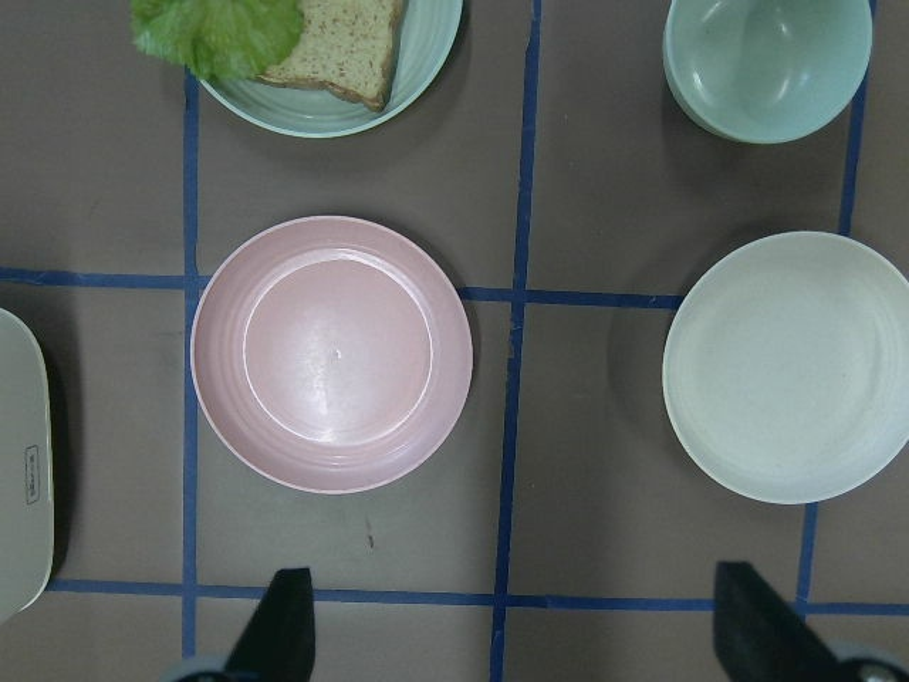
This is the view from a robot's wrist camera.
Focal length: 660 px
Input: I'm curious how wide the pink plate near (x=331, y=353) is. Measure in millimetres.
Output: 205 mm
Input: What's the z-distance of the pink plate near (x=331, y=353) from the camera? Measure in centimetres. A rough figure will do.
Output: 50 cm.
